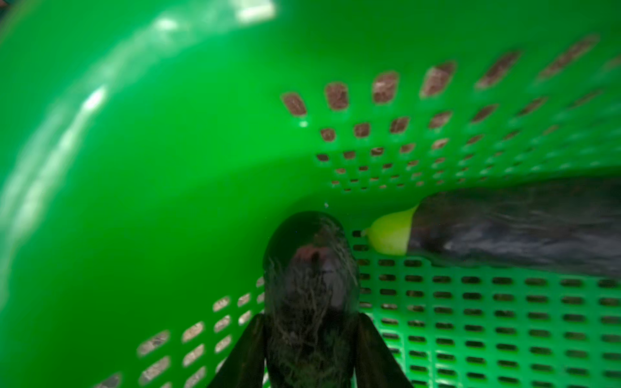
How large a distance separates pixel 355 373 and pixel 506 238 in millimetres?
75

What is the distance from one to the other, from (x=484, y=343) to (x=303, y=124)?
0.414ft

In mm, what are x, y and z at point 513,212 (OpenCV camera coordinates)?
(80, 5, 85)

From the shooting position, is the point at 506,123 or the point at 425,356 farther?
the point at 425,356

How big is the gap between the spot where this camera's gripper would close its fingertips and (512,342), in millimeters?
94

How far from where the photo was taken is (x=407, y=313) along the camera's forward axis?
0.362 feet

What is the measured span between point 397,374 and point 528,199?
0.080 meters

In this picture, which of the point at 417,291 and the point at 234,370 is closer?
the point at 234,370

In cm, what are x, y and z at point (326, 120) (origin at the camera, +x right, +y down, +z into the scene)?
(0.5, -2.0, 5.9)

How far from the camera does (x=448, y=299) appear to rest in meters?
0.106

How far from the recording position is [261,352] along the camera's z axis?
7.2 cm

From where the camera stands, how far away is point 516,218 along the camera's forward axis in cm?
8.4

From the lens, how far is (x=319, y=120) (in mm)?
58

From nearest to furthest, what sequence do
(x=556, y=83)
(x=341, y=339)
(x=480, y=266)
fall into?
1. (x=556, y=83)
2. (x=341, y=339)
3. (x=480, y=266)

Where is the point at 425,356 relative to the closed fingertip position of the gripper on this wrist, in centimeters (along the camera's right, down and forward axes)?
(5.8, 2.2, 1.3)

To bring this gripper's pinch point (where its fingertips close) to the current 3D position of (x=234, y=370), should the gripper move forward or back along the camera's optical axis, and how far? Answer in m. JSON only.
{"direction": "back", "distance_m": 0.034}

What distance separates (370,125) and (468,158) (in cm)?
4.5

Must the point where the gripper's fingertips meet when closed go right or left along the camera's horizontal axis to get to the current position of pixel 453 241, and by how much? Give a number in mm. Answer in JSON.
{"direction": "right", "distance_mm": 60}

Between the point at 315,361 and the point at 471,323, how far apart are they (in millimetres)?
84

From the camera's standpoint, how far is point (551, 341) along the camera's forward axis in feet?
0.314

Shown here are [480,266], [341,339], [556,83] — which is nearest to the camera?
[556,83]

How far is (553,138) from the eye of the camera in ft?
0.221

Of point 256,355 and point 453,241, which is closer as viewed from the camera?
point 256,355

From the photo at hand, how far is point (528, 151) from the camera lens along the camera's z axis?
7.4cm

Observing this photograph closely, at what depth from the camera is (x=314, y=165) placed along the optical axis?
0.075m

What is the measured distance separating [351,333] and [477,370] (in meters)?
0.081

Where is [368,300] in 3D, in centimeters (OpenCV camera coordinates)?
(3.3, 5.0, 11.6)
